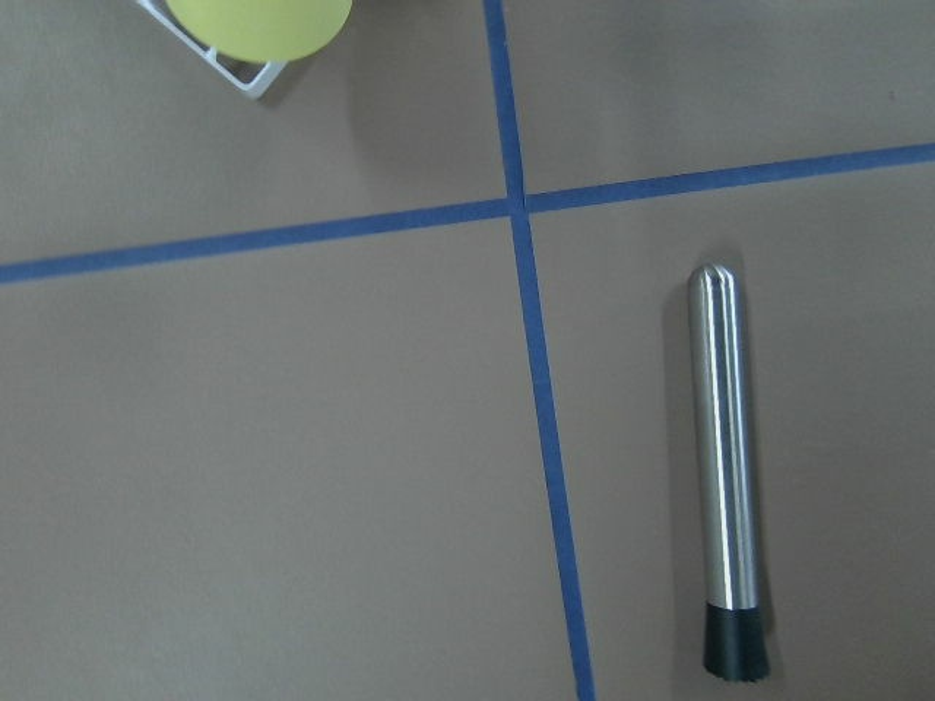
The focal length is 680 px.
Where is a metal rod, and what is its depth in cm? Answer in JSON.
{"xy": [725, 468], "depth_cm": 36.2}
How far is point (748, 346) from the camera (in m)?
0.36
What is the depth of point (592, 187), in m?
0.36
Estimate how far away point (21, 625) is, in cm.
36.1
